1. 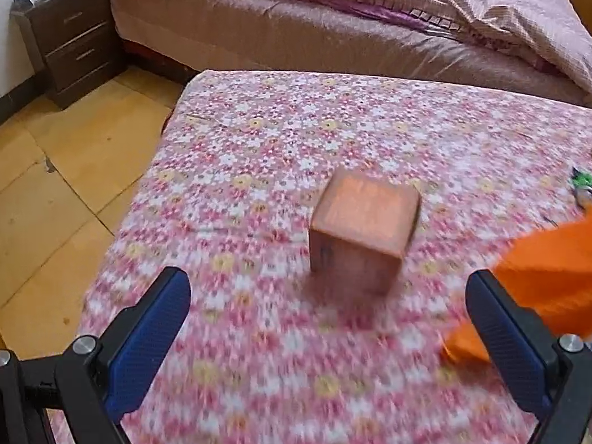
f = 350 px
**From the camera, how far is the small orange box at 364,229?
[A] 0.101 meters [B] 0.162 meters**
B

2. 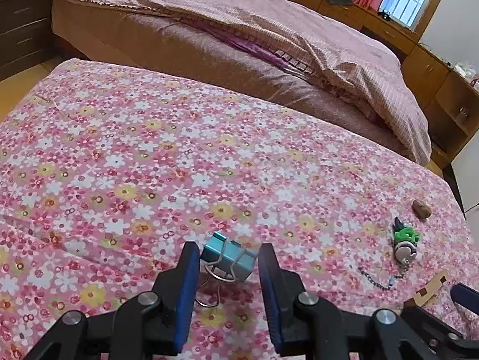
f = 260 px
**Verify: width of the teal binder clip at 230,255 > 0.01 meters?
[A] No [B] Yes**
B

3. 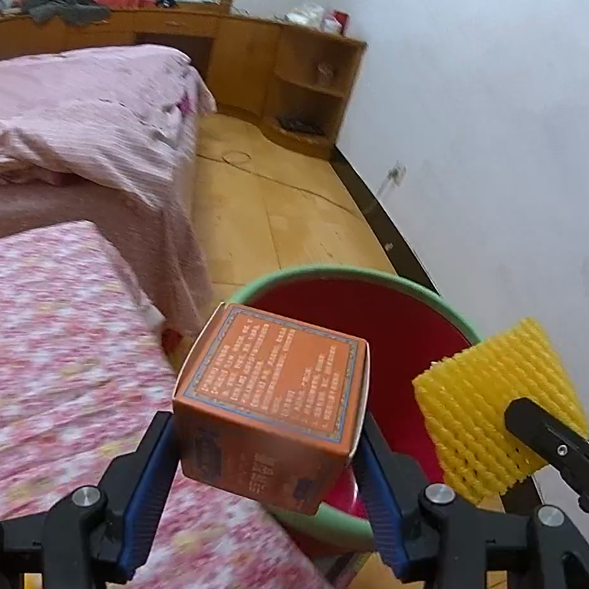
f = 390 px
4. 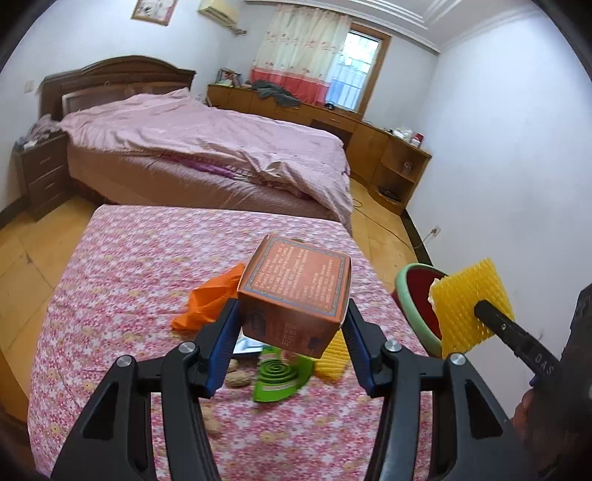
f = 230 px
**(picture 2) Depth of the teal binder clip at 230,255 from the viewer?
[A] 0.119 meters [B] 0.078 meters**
A

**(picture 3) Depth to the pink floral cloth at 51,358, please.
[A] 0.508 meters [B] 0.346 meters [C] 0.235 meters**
C

